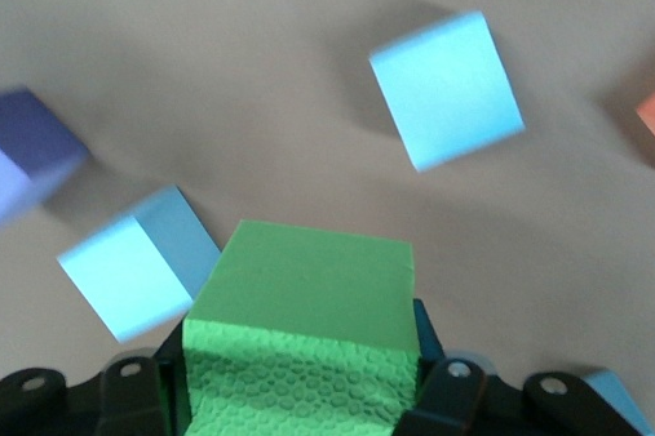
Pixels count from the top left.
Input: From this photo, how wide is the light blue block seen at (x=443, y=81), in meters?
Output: about 0.059 meters
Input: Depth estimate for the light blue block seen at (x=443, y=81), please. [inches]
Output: about 9.9 inches
